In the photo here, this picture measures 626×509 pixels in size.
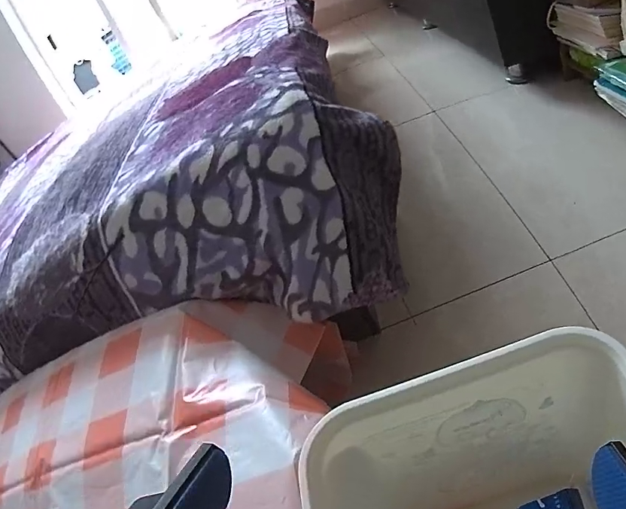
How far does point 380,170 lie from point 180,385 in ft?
1.028

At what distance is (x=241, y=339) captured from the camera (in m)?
0.493

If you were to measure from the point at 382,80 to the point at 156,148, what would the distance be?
3.123 ft

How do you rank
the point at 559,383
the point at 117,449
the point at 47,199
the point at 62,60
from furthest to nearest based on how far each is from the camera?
the point at 62,60, the point at 47,199, the point at 117,449, the point at 559,383

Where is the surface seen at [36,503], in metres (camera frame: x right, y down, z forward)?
(-0.302, 0.230, 0.365)

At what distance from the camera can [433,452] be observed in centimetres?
32.8

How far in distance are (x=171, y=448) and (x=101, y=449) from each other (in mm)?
91

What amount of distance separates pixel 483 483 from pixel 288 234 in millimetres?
304

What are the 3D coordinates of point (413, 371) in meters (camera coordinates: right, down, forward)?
(0.131, 0.154, 0.589)

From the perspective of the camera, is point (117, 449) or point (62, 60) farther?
point (62, 60)

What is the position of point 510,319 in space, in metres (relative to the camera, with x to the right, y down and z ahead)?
(0.263, 0.084, 0.577)

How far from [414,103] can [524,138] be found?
0.375 metres

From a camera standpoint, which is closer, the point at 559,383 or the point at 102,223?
the point at 559,383

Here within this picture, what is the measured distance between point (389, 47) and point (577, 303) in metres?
1.328

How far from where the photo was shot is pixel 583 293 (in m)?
0.552

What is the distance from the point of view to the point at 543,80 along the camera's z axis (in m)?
0.998

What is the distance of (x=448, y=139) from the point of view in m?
0.961

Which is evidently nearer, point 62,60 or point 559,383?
point 559,383

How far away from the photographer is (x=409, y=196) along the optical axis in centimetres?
86.6

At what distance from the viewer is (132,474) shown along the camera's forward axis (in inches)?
13.31

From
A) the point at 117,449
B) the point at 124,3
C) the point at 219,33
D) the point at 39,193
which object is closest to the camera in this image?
the point at 117,449

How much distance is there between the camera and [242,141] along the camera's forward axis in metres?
0.480

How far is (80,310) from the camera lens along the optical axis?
0.533 meters
